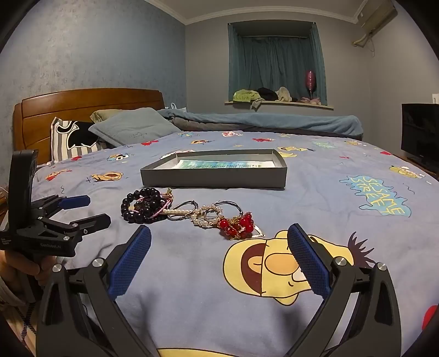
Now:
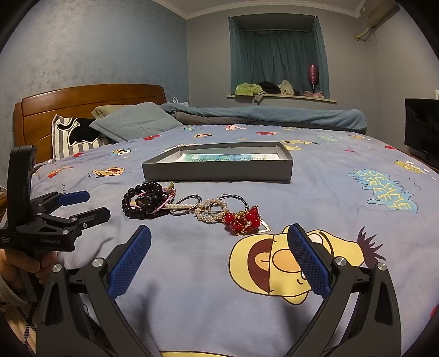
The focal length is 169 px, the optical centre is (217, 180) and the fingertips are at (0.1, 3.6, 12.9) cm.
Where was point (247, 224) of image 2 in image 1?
[241, 229]
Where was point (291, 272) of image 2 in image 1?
[282, 275]
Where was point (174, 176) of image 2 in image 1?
[171, 183]
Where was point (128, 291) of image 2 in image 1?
[128, 291]
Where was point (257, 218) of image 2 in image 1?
[250, 224]
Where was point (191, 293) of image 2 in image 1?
[186, 293]
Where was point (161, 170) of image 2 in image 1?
[159, 177]
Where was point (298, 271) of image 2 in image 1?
[289, 274]
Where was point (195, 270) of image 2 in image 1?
[190, 272]
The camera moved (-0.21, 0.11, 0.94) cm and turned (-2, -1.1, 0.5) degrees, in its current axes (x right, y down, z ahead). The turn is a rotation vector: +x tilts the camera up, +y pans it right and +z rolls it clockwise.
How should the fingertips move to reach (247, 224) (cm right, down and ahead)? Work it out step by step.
Same point in image 1: (241, 229)
Lens distortion: small
Corrected for the turn = (241, 229) rotated by (2, 1.1, -0.5) degrees = (244, 223)
Parallax in x = 244 - 247 = -3 px, too small to triangulate
Depth ≈ 16.9 cm
Right of the camera = (x - centre x) * depth / focal length = (247 - 217) * 16.9 / 169 = 3.0 cm
Down from the camera = (y - centre y) * depth / focal length = (224 - 180) * 16.9 / 169 = 4.4 cm
Offset = (right, down, depth) - fingertips = (3.0, 4.4, 16.9) - (0.1, 3.6, 12.9) = (2.9, 0.8, 4.0) cm
If I closed now, would that point be between the fingertips? no
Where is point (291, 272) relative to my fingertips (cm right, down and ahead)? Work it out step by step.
Same point in image 1: (282, 275)
Lens distortion: too large to triangulate
Depth ≈ 12.2 cm
Right of the camera ≈ 6.5 cm
Down from the camera ≈ 8.1 cm
Offset = (right, down, depth) - fingertips = (6.5, 8.1, 12.2) - (0.1, 3.6, 12.9) = (6.4, 4.5, -0.7) cm
If I closed now, would that point be between the fingertips? no
